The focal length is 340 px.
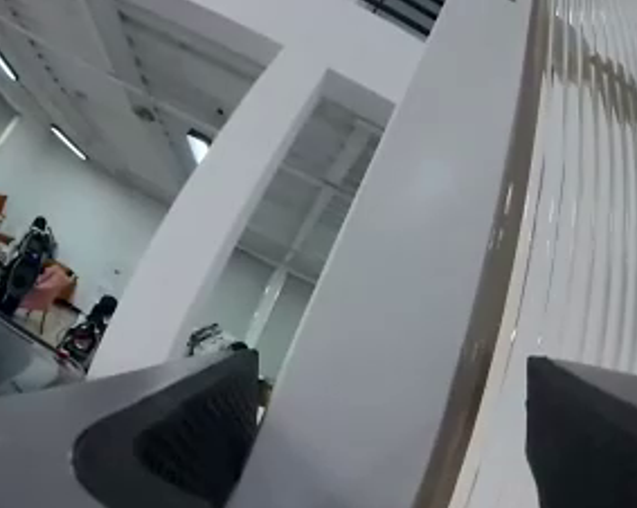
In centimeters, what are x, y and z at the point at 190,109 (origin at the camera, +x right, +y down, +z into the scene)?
(-114.7, -120.5, 275.3)

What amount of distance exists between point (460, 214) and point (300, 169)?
8.750 ft

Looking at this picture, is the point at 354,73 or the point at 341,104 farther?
the point at 341,104

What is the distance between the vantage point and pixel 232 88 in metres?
2.216

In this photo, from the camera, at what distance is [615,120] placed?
13.3cm

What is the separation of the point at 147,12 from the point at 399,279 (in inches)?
100.17

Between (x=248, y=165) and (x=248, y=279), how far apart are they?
233.94 inches

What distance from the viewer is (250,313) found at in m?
6.885

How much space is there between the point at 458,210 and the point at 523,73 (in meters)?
0.067

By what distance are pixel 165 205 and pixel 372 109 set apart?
5.998m

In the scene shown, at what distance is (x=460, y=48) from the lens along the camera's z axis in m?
0.102

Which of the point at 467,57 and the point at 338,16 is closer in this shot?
the point at 467,57

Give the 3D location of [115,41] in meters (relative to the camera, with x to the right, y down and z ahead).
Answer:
(-1.539, -1.442, 2.059)

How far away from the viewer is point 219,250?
1145 mm

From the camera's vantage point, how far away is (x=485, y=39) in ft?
0.338

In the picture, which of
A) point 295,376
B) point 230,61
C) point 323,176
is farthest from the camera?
point 323,176

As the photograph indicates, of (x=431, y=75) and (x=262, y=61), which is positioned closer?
(x=431, y=75)

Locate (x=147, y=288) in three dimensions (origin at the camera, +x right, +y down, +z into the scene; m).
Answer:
(-0.542, 0.120, 1.074)

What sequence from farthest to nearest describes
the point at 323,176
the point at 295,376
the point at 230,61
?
the point at 323,176 > the point at 230,61 > the point at 295,376

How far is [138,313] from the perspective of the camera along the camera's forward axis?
1.060m

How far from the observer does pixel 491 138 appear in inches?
3.95

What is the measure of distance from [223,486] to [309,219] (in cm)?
364.8

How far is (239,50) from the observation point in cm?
142.3
